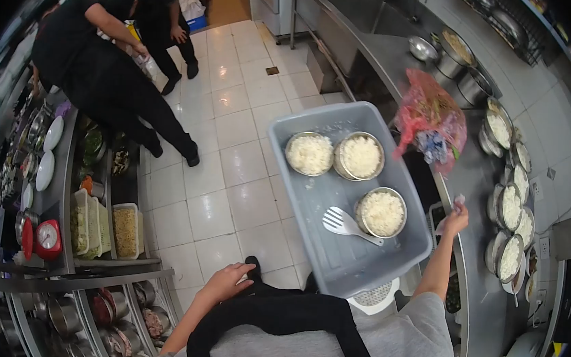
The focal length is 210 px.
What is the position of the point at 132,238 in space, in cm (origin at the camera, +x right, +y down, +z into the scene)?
(-95.5, 35.6, 101.6)

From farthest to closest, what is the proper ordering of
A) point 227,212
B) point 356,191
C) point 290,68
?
point 290,68 > point 227,212 > point 356,191

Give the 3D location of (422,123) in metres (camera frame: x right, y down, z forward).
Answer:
(0.405, -0.169, 0.512)

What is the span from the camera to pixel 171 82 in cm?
154.8

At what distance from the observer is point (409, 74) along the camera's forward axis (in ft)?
2.07

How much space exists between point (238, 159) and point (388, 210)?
1.04 m

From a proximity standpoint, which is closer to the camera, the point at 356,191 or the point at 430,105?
the point at 430,105

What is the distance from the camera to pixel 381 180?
0.76 meters

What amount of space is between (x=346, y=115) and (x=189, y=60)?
165.2 centimetres

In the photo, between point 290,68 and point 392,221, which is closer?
point 392,221

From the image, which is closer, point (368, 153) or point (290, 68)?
point (368, 153)

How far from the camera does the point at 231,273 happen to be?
40.9 centimetres

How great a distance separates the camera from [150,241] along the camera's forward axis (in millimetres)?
1153

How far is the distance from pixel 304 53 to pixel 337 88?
565 millimetres

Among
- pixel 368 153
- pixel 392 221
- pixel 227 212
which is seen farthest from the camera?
pixel 227 212

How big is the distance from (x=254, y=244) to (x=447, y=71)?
4.894 ft

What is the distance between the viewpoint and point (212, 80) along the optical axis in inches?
64.34

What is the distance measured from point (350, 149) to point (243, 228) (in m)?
0.86

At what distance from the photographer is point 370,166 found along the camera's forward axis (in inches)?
27.62

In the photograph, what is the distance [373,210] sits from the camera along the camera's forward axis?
0.64 metres

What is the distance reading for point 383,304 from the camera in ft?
2.52

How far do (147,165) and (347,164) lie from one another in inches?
56.10

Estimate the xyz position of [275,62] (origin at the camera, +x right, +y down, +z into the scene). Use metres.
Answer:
(-0.092, -1.071, 1.726)
